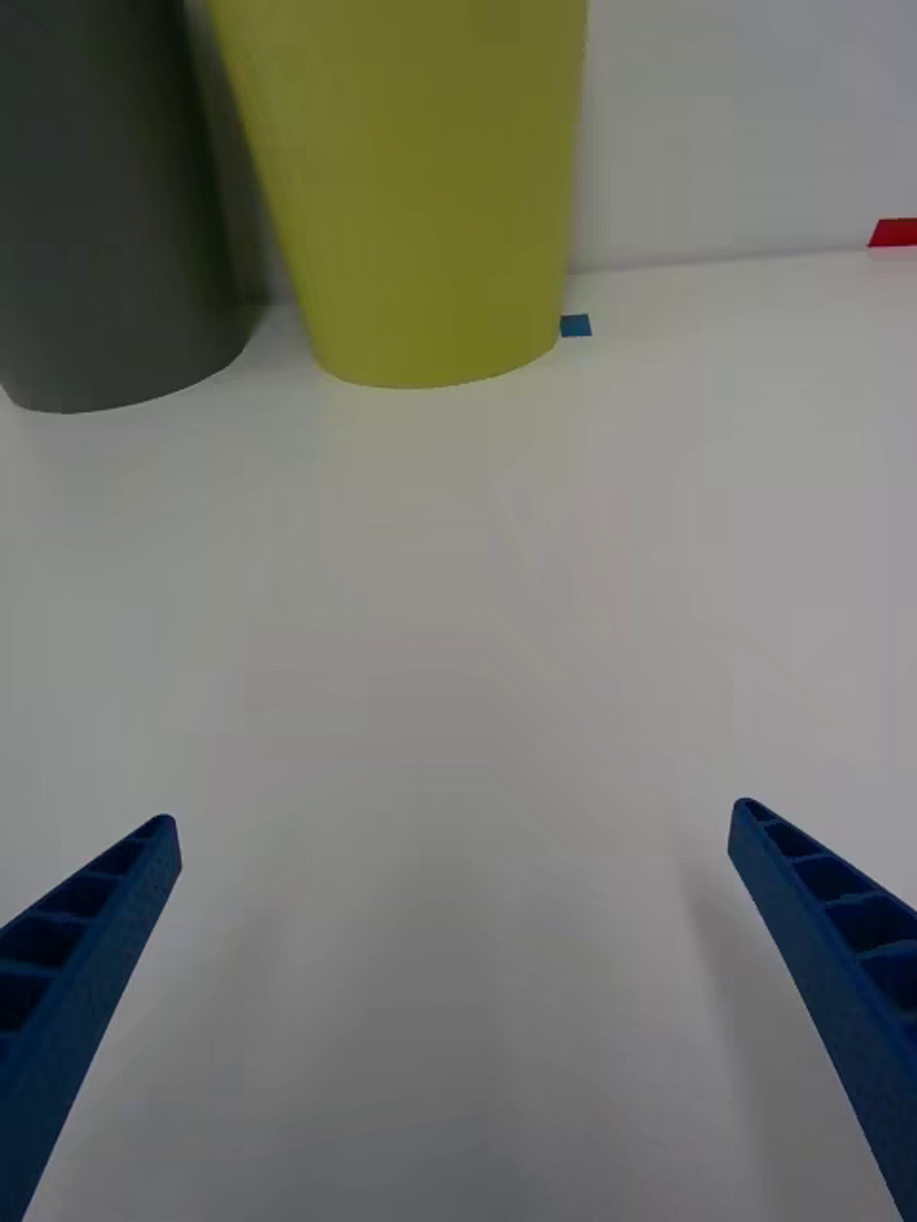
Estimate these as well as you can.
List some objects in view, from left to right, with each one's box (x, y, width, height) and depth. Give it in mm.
dark gray bin: [0, 0, 246, 412], 402 mm
yellow bin: [210, 0, 376, 388], 345 mm

